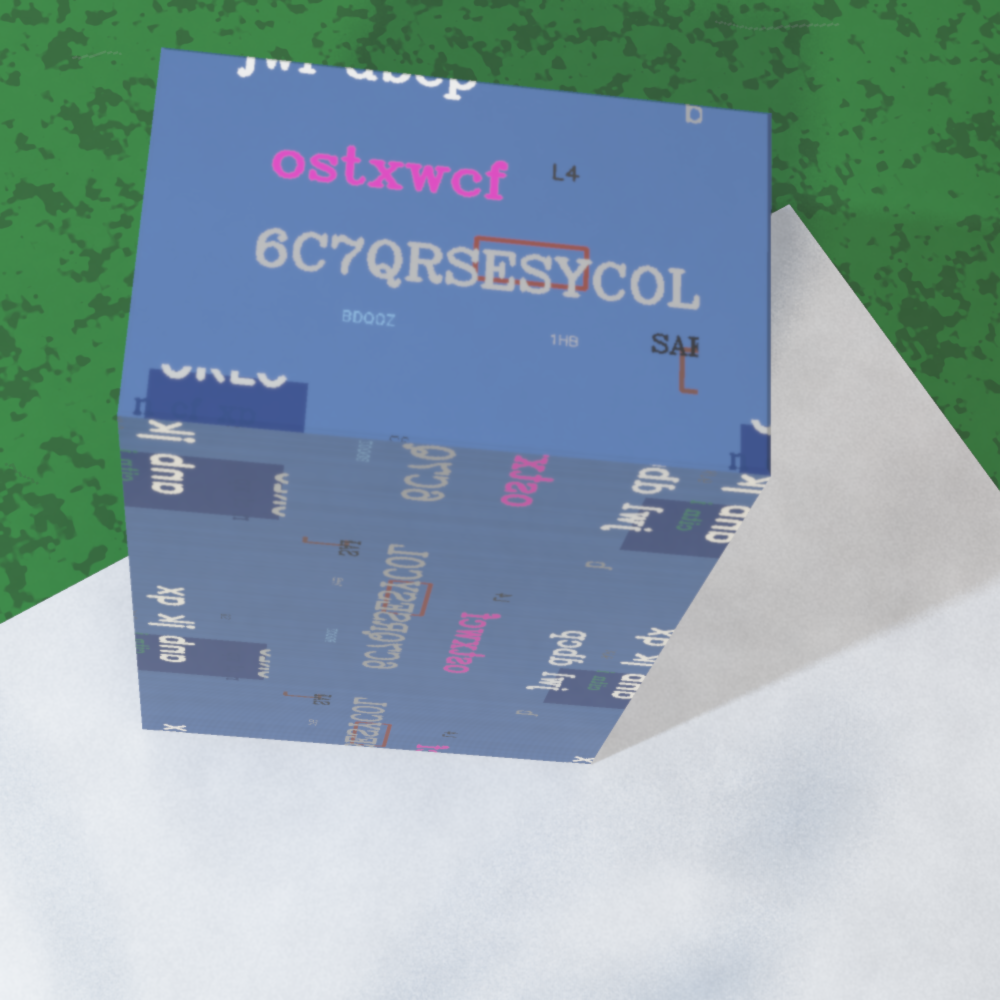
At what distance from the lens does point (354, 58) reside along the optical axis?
0.532 metres

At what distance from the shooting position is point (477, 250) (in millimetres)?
332

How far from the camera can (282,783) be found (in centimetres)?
46.5

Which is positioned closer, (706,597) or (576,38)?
(706,597)

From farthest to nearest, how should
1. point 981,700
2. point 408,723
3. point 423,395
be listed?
point 981,700, point 408,723, point 423,395

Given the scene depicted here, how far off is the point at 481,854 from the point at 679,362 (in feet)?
0.548

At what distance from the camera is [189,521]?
35.3cm

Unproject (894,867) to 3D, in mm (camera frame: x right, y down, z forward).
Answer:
(83, 77, 474)

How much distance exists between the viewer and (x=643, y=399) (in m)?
0.326

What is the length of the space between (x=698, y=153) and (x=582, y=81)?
201mm

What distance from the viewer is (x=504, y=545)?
35.6 cm

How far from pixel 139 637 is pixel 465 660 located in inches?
2.33

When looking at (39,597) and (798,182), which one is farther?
(798,182)

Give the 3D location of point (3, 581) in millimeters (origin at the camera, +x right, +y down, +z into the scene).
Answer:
(-104, 17, 474)

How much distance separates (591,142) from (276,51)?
20.7cm

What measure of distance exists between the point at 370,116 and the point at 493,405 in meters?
0.050

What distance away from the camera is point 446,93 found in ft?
1.118

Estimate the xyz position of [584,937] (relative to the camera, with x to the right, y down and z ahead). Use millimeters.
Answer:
(17, 89, 461)

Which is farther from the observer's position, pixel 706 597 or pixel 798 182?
pixel 798 182

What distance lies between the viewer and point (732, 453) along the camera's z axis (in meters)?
0.325

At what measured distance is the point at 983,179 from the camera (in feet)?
1.775

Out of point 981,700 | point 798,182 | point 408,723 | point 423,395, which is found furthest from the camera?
point 798,182
